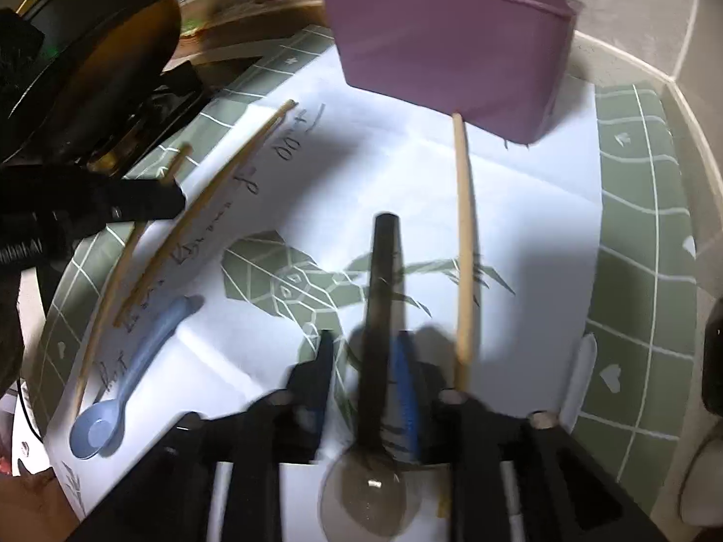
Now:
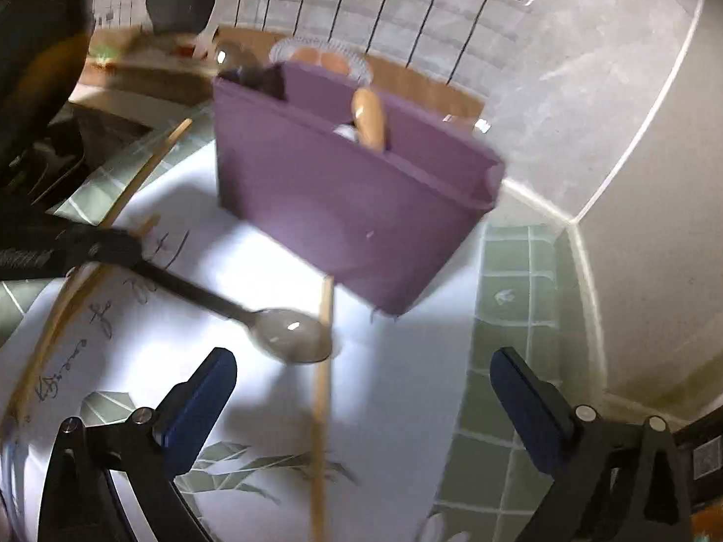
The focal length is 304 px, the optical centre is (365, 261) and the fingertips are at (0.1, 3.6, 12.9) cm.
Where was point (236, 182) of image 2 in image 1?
[359, 57]
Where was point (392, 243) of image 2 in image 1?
[503, 61]
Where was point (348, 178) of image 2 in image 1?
[450, 18]
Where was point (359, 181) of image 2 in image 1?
[459, 17]
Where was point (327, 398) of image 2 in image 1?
[471, 206]
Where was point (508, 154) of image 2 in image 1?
[592, 16]
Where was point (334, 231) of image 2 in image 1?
[452, 70]
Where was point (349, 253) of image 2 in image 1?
[470, 88]
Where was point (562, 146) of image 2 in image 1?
[636, 3]
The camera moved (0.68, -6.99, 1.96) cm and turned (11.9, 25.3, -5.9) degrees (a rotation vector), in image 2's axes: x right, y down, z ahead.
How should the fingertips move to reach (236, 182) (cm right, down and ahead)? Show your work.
Match in image 1: (359, 57)
Lens distortion: too large to triangulate
Estimated depth ≈ 19.8 cm
Right of the camera ≈ -9.2 cm
Down from the camera ≈ -5.6 cm
From the fingertips = (right, down, depth) - fingertips = (-9.2, -5.6, 19.8) - (0.1, 3.6, 12.9) = (-9.3, -9.2, 6.9) cm
Would closing now pinch that exact spot? no
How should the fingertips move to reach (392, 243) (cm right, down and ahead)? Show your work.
Match in image 1: (503, 61)
Lens distortion: too large to triangulate
Estimated depth ≈ 16.6 cm
Right of the camera = (x - centre x) * depth / focal length = (392 - 365) * 16.6 / 304 = 1.5 cm
Down from the camera = (y - centre y) * depth / focal length = (243 - 261) * 16.6 / 304 = -1.0 cm
From the fingertips = (right, down, depth) - fingertips = (1.5, -1.0, 16.6) - (0.1, 3.6, 12.9) = (1.4, -4.6, 3.7) cm
Would closing now pinch that exact spot? no
